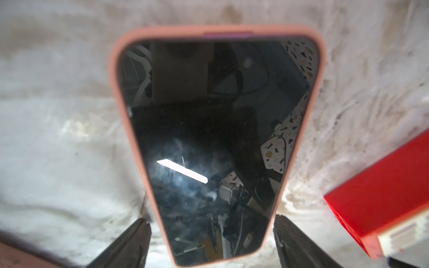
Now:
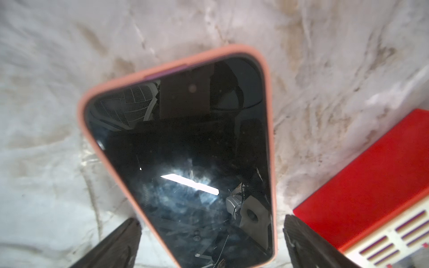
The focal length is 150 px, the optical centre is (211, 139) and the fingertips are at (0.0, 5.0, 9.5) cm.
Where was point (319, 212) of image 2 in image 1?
[346, 201]
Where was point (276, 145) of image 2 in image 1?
[336, 130]
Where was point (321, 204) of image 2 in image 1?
[348, 194]
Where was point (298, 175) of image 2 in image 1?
[341, 163]
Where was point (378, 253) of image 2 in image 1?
[401, 238]
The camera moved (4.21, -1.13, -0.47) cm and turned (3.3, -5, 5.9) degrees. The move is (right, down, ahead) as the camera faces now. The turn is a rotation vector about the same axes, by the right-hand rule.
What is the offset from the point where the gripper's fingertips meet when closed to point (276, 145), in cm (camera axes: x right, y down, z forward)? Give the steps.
Same point in image 1: (336, 130)
Lens distortion: small
Corrected for the turn = (336, 130) rotated by (-3.3, 5, -5.9) degrees = (358, 124)
Shift in x = 358 − 276 = 82 px
Pixels from centre = 358 − 211 = 147 px
Depth = (focal length × move right − pixels from centre × move ahead) / shift = (150 × 4.21 − 147 × (-0.47)) / 82 = (631.5 − (-69.09)) / 82 = 700.59 / 82 = 8.5 cm
Right of the camera = (x − centre x) × depth / focal length = (276 − 211) × 8.5 / 150 = 3.7 cm
Down from the camera = (y − centre y) × depth / focal length = (145 − 139) × 8.5 / 150 = 0.3 cm
From the fingertips = (right, down, depth) − fingertips = (3.7, 0.3, 8.5) − (0.0, 5.0, 9.5) = (3.7, -4.7, -1.0) cm
Between the fingers? no
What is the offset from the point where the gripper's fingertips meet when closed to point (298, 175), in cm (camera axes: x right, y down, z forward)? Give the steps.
Same point in image 1: (341, 163)
Lens distortion: small
Corrected for the turn = (341, 163) rotated by (-3.3, 5, -5.9) degrees = (370, 159)
Shift in x = 370 − 298 = 72 px
Pixels from centre = 370 − 211 = 159 px
Depth = (focal length × move right − pixels from centre × move ahead) / shift = (150 × 4.21 − 159 × (-0.47)) / 72 = (631.5 − (-74.73)) / 72 = 706.23 / 72 = 9.8 cm
Right of the camera ≈ 5.7 cm
Down from the camera ≈ 2.2 cm
From the fingertips = (right, down, depth) − fingertips = (5.7, 2.2, 9.8) − (0.0, 5.0, 9.5) = (5.7, -2.8, 0.3) cm
Between the fingers? no
